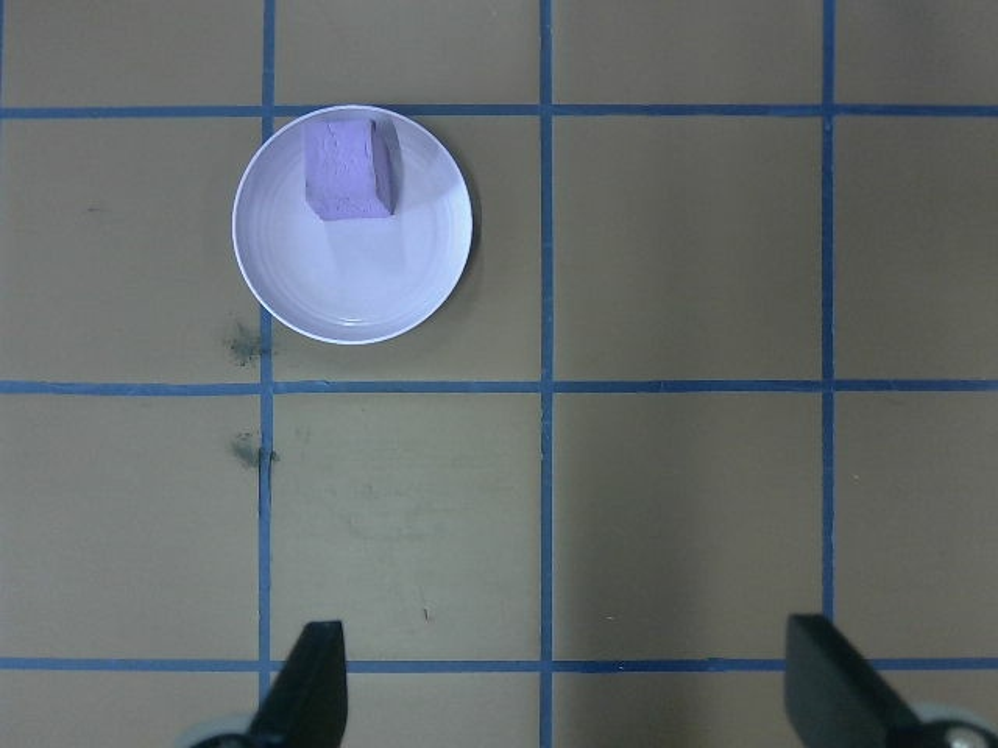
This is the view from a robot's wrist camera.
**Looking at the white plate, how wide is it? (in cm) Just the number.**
19.9

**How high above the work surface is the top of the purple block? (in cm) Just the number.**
6.6

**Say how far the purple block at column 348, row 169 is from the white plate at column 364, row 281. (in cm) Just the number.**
10.0

